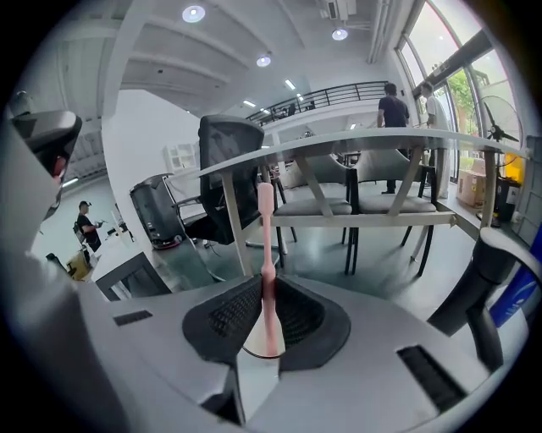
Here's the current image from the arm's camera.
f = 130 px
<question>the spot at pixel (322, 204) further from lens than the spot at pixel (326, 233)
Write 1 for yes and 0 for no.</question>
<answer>0</answer>
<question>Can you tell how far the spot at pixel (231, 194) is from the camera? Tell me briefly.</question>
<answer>About 51.0 cm.</answer>
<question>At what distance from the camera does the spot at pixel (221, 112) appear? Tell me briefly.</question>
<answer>Roughly 587.3 cm from the viewpoint.</answer>
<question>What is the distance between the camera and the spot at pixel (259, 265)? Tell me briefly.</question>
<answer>About 97.8 cm.</answer>
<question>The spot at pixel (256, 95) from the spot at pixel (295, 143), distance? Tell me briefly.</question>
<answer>Best guess: 761.0 cm.</answer>
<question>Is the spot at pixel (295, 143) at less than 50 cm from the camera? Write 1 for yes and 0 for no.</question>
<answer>1</answer>
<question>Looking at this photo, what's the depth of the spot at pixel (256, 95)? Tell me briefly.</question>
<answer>Around 505.4 cm.</answer>
